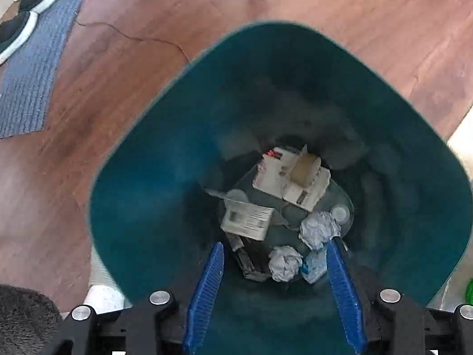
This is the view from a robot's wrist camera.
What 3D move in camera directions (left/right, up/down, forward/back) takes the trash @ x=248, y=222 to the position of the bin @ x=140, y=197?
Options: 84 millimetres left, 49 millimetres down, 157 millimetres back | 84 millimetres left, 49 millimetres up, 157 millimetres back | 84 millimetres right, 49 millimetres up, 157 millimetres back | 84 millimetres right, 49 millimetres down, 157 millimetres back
84 millimetres left, 49 millimetres up, 157 millimetres back

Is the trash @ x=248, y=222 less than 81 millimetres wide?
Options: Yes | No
Yes

